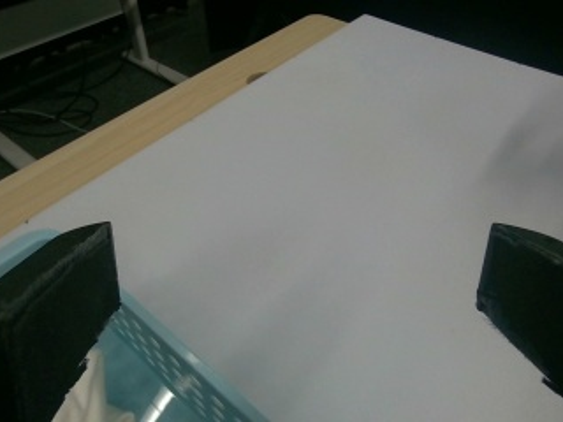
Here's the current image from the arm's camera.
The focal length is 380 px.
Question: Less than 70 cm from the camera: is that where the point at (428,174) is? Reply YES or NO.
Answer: YES

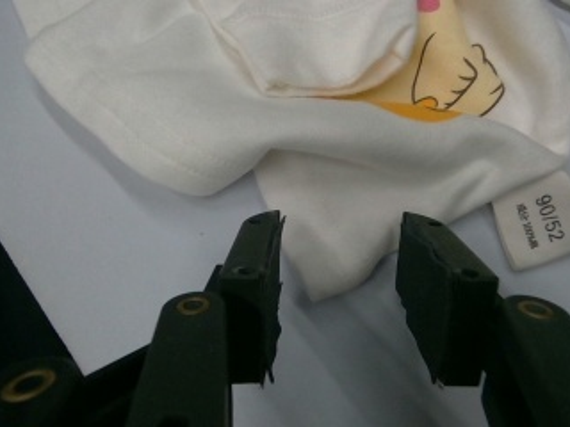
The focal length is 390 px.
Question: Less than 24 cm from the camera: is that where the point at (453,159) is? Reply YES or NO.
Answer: YES

